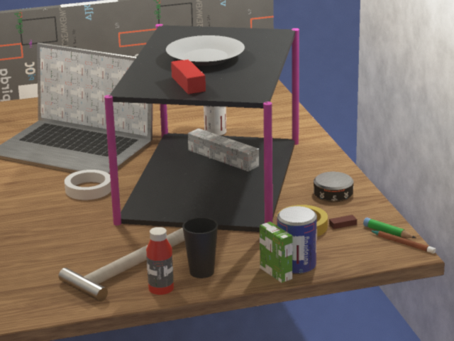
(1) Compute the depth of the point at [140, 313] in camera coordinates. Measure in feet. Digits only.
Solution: 6.9
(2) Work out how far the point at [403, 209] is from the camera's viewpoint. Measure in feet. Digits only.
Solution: 10.3
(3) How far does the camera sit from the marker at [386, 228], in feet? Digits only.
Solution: 7.7
